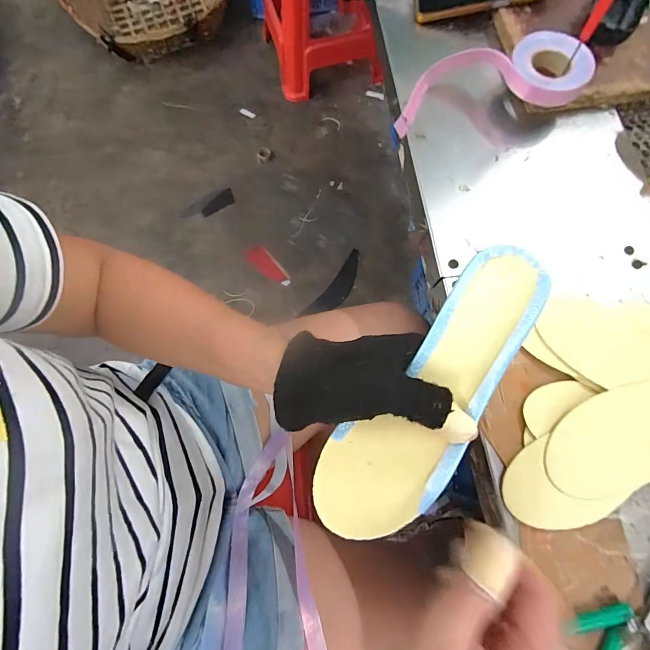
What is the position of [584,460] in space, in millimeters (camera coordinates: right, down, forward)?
(204, 106, 282)

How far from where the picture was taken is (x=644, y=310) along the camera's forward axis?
323mm

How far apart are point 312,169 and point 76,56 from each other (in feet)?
3.417

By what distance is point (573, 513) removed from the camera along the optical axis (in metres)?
0.270

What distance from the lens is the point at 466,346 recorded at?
0.207 meters

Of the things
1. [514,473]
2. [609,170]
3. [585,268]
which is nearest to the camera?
[514,473]

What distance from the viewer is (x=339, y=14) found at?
4.859 feet

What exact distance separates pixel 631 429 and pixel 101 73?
1.845 metres

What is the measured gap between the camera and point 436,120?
0.398m

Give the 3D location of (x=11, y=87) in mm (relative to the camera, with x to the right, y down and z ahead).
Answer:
(-1191, -899, 1365)

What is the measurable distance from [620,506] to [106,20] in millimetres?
2110

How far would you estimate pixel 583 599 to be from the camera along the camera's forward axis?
258 millimetres

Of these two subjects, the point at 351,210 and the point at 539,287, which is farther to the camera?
the point at 351,210

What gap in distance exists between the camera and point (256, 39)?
1417 mm

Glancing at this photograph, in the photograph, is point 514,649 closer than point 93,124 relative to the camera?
Yes

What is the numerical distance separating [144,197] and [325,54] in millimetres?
810

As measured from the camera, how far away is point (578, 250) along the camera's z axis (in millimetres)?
348

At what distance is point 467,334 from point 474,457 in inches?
6.33

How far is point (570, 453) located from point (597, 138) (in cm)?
33.4

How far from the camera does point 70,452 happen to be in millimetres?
180

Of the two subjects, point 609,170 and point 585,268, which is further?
point 609,170

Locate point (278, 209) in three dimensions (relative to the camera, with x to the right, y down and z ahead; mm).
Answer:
(-155, -388, 1208)

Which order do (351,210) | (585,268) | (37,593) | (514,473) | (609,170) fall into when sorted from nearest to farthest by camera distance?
(37,593) < (514,473) < (585,268) < (609,170) < (351,210)
